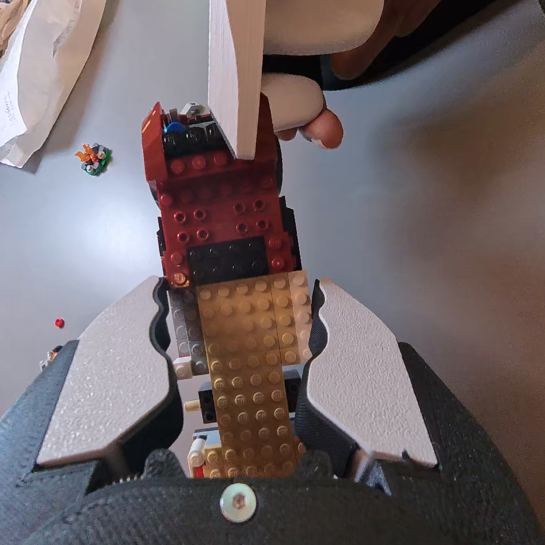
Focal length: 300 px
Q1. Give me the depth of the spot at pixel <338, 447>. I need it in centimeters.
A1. About 6.5 centimeters.

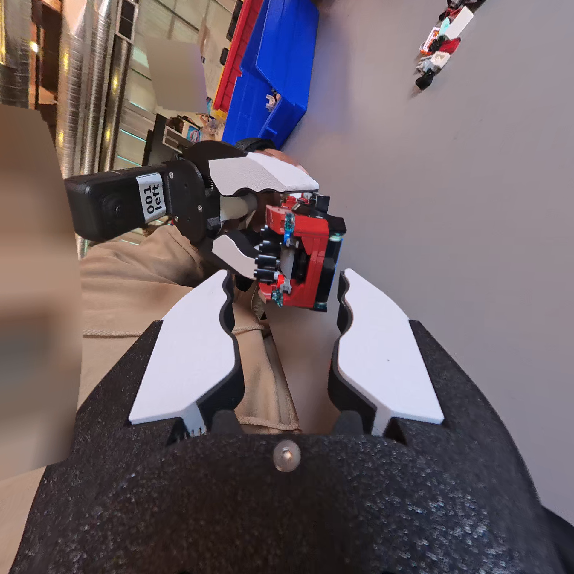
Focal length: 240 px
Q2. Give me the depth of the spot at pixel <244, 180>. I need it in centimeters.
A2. About 17.9 centimeters.

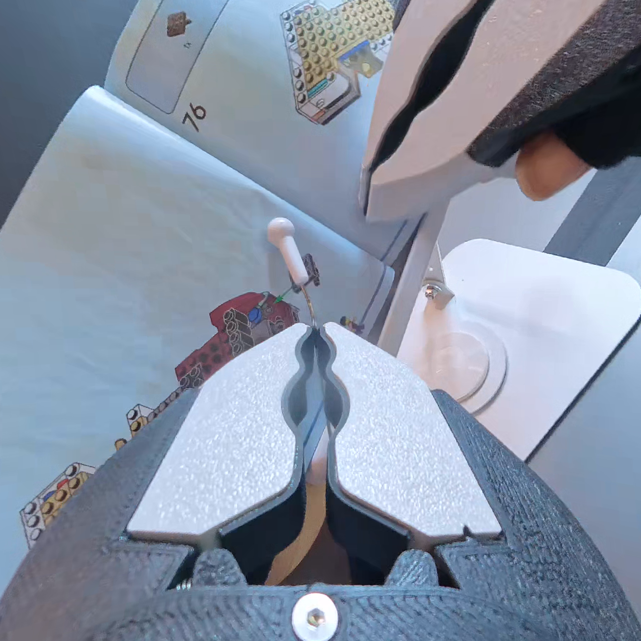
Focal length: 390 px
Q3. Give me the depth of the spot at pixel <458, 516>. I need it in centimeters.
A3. About 6.4 centimeters.

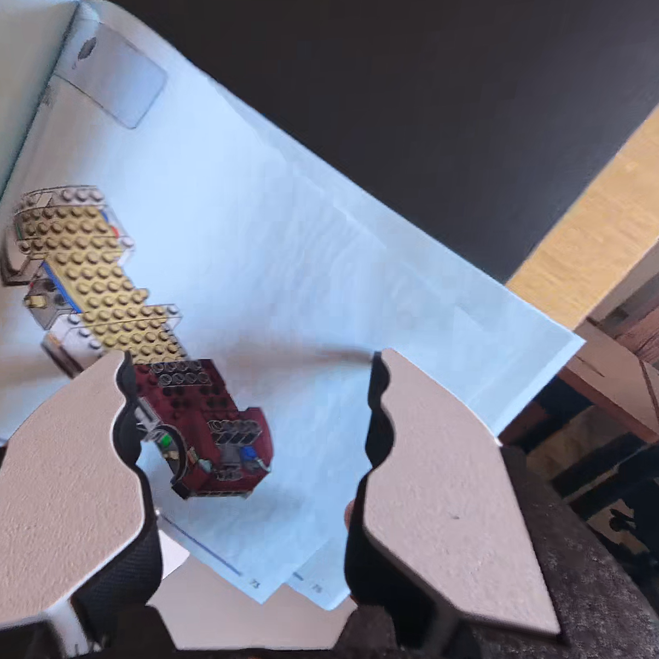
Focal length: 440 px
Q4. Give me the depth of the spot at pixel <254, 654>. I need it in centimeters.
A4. About 4.7 centimeters.

